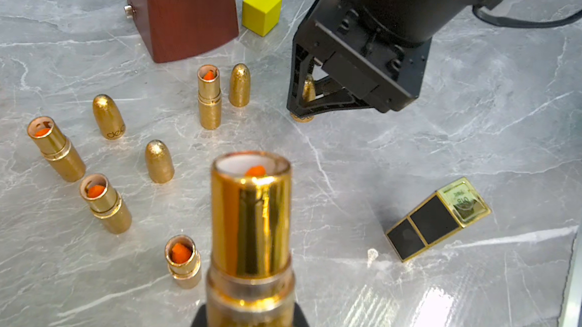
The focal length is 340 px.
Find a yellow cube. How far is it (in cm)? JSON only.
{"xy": [262, 3], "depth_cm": 33.9}
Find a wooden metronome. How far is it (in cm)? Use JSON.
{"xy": [182, 9], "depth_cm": 29.5}
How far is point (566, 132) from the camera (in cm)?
31.9
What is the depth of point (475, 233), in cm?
26.1
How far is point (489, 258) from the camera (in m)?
0.252
